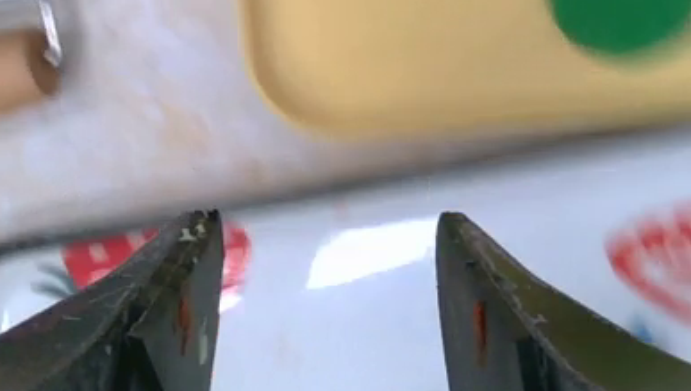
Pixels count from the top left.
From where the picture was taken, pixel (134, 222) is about 29.8 cm away.
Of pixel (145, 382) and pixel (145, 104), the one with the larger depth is pixel (145, 104).
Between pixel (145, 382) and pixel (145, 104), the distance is 20.8 cm.
